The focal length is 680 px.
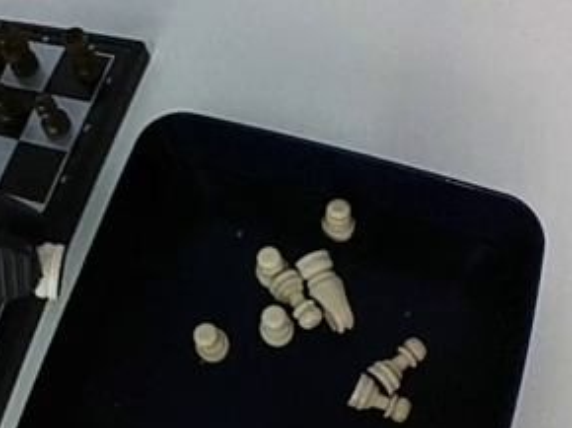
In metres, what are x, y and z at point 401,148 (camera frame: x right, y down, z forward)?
(0.061, -0.034, 0.353)

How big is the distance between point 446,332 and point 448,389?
0.027 metres

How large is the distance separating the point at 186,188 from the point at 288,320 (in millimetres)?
91

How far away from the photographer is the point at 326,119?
1.190 ft

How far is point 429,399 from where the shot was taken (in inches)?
11.75

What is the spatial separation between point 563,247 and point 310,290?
0.436ft

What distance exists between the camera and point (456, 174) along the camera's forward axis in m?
0.347

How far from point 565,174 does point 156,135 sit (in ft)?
0.699

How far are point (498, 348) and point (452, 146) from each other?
0.382 feet

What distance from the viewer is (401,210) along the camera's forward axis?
1.007ft

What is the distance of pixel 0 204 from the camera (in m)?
0.190

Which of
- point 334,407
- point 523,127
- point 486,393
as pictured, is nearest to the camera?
point 486,393

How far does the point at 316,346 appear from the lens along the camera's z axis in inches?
12.27

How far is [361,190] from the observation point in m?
0.304

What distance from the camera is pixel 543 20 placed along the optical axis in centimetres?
38.6

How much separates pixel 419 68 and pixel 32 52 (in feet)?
0.730

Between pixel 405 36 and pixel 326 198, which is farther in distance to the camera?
pixel 405 36

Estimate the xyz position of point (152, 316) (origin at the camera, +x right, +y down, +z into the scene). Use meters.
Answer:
(-0.064, 0.050, 0.321)

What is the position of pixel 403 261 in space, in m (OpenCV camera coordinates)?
(0.057, 0.023, 0.327)

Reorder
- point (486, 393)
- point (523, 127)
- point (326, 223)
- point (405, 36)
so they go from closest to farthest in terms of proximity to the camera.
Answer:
point (486, 393) → point (326, 223) → point (523, 127) → point (405, 36)

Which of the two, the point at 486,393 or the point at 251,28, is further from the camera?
the point at 251,28

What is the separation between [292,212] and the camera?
0.335 meters

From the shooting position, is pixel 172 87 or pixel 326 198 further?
pixel 172 87
